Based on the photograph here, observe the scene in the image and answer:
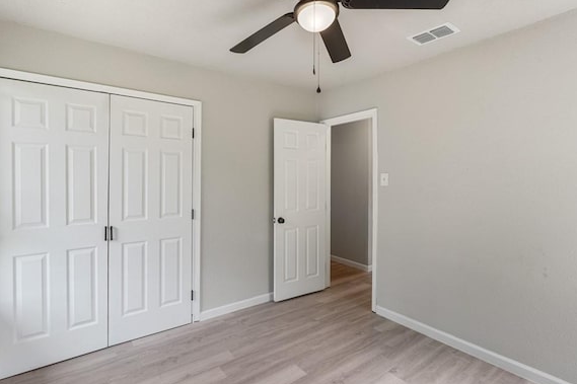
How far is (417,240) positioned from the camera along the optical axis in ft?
9.53

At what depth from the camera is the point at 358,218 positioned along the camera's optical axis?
4905 millimetres

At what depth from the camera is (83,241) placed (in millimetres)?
2328

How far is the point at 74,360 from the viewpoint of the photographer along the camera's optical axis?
89.6 inches

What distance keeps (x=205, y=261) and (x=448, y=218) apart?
2277 mm

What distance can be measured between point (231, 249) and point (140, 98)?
5.53ft

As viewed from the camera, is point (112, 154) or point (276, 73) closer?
point (112, 154)

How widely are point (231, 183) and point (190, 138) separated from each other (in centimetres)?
63

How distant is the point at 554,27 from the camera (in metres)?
2.11

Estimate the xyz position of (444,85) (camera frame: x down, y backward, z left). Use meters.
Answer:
(-0.92, -2.67, -1.34)

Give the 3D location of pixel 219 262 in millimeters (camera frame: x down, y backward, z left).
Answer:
(726, -3084, 712)

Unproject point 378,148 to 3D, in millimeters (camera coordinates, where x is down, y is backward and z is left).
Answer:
(-455, -3200, -933)

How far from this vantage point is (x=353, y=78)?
3.30 metres

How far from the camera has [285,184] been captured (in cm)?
345

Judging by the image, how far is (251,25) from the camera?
7.13ft

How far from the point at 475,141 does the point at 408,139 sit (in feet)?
1.91

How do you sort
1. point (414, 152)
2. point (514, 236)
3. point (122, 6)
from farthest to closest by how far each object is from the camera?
point (414, 152) > point (514, 236) > point (122, 6)

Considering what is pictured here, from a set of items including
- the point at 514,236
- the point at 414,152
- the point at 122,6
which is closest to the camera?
the point at 122,6

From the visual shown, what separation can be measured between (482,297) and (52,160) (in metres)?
3.47

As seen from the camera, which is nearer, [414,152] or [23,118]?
[23,118]

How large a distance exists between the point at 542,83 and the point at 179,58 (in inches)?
111

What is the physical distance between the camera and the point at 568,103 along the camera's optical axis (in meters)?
2.07

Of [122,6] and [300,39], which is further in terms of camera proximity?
[300,39]
